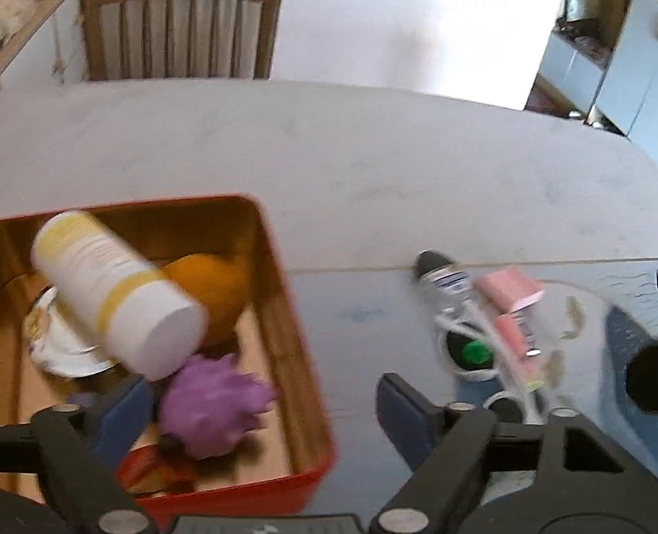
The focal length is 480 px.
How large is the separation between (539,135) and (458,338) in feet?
1.302

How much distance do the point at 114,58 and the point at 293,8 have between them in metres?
0.451

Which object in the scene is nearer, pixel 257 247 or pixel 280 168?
pixel 257 247

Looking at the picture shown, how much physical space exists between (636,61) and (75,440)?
110.75 inches

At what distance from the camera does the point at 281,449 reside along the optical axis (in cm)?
24.8

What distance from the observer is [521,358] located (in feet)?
1.019

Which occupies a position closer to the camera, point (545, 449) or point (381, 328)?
point (545, 449)

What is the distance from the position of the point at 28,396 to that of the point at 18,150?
0.279 metres

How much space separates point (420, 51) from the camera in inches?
47.70

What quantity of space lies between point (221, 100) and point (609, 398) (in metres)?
0.475

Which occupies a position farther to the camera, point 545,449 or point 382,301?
point 382,301

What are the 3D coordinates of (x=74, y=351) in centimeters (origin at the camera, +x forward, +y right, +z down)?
(23.1, -13.8, 4.7)

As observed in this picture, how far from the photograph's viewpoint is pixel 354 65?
47.49 inches

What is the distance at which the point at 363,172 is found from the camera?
1.450 feet

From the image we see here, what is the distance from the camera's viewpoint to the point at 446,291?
0.337 m

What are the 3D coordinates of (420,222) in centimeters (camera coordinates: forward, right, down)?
(40.7, 8.0, -3.8)

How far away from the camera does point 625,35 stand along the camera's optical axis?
2.003 metres

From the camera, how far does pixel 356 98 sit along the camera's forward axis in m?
0.546

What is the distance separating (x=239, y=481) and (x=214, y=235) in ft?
0.529

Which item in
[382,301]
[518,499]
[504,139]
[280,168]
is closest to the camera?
[518,499]

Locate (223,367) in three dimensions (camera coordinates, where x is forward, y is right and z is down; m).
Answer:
(0.224, -0.051, 0.049)

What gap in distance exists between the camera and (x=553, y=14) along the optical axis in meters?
1.183

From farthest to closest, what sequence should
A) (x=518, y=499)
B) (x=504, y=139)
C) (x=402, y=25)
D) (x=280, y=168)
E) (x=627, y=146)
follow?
(x=402, y=25), (x=627, y=146), (x=504, y=139), (x=280, y=168), (x=518, y=499)
